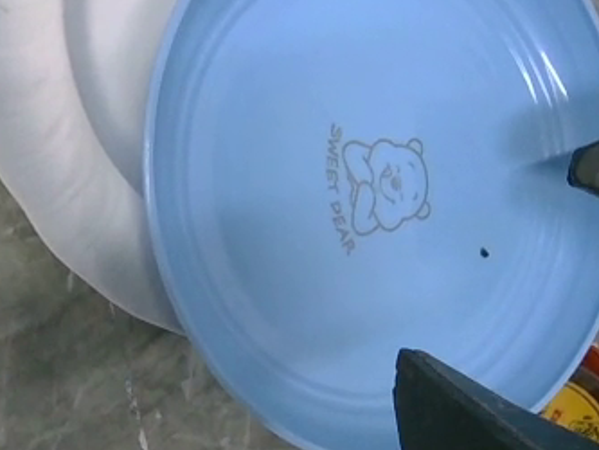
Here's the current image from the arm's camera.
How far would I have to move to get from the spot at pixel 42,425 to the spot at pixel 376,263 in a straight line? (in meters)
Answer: 0.133 m.
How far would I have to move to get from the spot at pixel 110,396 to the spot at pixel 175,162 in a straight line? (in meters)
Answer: 0.099 m.
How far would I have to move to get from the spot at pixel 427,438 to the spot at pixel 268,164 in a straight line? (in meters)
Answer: 0.128 m.
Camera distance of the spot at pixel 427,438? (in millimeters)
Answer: 126 mm.
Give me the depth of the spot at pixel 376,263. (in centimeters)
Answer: 25.9 cm.
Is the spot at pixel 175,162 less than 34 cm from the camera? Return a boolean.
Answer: True
